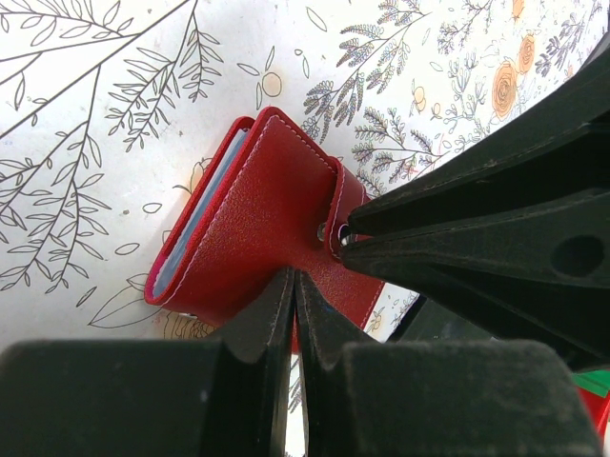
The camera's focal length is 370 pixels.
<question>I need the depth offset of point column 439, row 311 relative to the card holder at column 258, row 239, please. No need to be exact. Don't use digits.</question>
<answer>Fourteen centimetres</answer>
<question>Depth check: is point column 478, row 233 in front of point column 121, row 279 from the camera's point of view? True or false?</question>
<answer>True</answer>
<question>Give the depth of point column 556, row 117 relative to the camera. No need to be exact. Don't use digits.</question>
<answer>Nine centimetres</answer>
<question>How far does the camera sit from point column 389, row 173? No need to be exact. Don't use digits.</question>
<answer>Twenty centimetres</answer>
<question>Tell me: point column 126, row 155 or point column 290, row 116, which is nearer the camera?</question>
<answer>Point column 126, row 155</answer>
